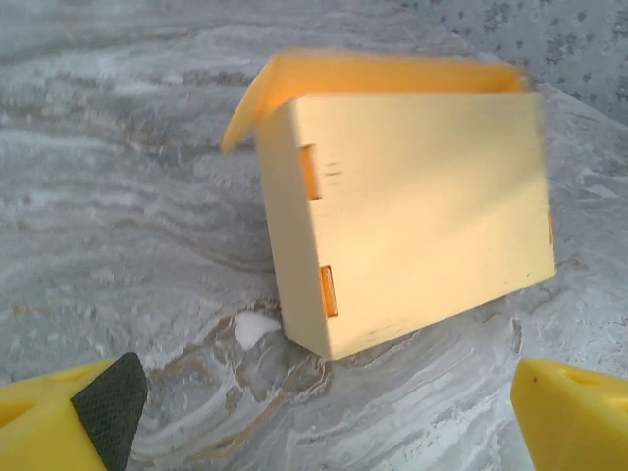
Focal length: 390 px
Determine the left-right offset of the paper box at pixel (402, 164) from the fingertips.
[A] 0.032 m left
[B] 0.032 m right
[B]
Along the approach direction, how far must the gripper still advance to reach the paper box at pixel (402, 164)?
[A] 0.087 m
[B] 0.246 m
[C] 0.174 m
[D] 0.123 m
[A]
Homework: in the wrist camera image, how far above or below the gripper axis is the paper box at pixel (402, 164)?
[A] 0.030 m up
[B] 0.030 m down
[A]
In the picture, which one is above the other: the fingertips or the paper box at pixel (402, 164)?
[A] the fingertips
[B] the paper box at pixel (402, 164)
[B]
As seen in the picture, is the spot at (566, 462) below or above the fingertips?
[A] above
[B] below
[B]
